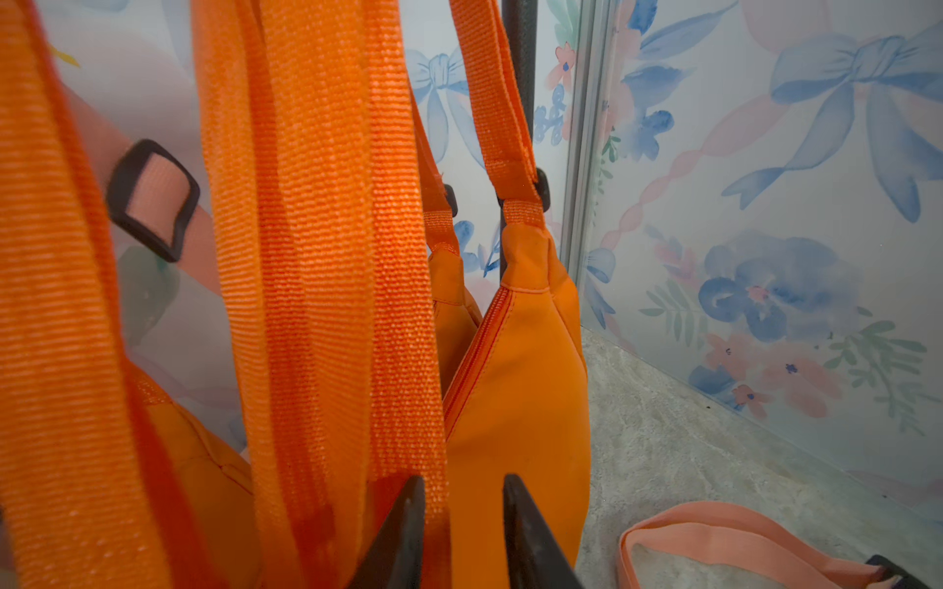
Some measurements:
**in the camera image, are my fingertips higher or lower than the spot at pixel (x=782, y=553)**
higher

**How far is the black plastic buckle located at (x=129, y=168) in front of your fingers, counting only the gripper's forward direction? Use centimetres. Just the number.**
6.7

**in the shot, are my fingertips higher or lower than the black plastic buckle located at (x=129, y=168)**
lower

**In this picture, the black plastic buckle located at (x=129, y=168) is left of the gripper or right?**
left

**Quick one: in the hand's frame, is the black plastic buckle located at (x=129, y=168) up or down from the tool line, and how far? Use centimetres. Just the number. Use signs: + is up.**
+7.4

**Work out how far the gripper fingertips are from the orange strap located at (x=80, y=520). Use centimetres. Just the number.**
8.2

